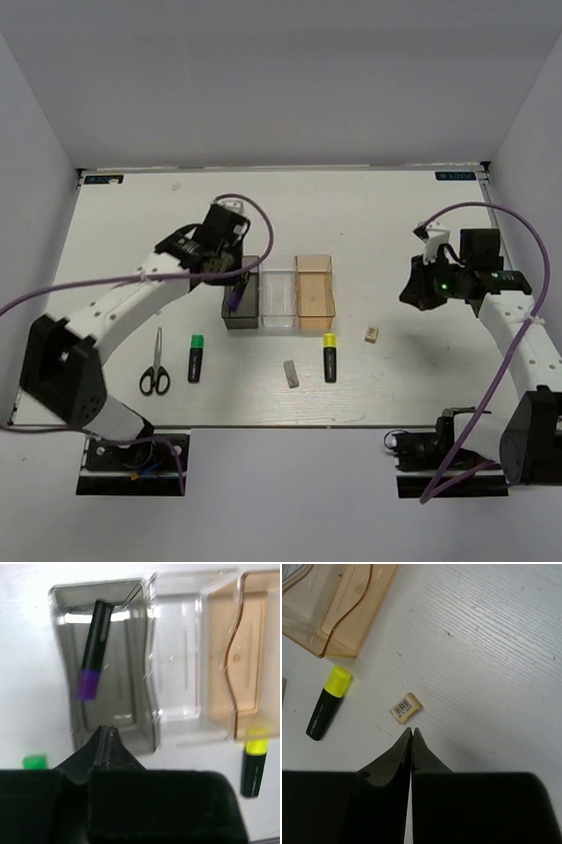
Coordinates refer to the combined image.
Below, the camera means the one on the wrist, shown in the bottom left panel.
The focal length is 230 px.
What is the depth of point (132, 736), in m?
0.29
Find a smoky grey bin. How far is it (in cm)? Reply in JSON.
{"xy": [129, 680], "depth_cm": 27.4}
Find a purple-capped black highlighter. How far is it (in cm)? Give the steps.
Location: (93, 651)
Opposite edges: (84, 700), (104, 601)
Size in pixels = √((104 − 84)² + (700 − 601)²) = 101 px
Physical size ≈ 10.7 cm
Depth = focal length × physical size ÷ size in pixels = 230 × 10.7 ÷ 101 = 24.4 cm
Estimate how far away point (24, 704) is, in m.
0.27
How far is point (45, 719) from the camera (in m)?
0.28
